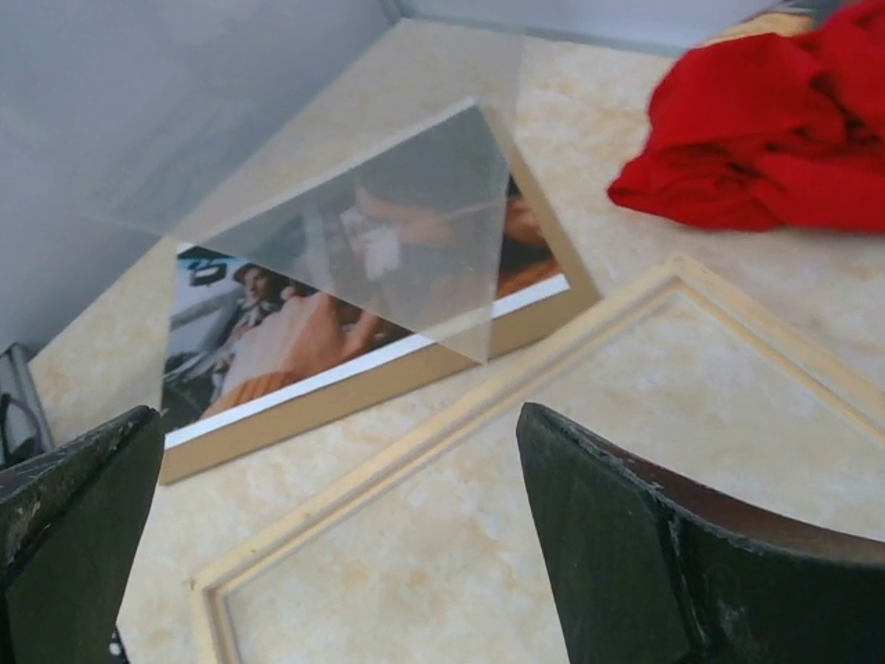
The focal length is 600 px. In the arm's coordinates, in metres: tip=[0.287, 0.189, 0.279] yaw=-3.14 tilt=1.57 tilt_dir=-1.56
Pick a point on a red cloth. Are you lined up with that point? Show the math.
Red cloth: at (797, 118)
Going straight down, the gripper lands at: (542, 649)
Error right in the picture ≈ 0.234 m
Error up in the picture ≈ 0.277 m
Picture right, in the arm's axes = (cos(yaw), sin(yaw)) = (cos(-3.14), sin(-3.14)) = (-1.000, -0.002)
Picture up, in the arm's axes = (-sin(yaw), cos(yaw)) = (0.002, -1.000)
Move = error right · picture right + error up · picture up = 0.234 · (-1.000, -0.002) + 0.277 · (0.002, -1.000) = (-0.233, -0.277) m
Target = tip + move = (0.287, 0.189) + (-0.233, -0.277) = (0.054, -0.088) m
Distance to move = √((-0.233)² + (-0.277)²) = 0.362 m
Lined up (within 0.02 m)? 0.362 ≥ 0.02, so no
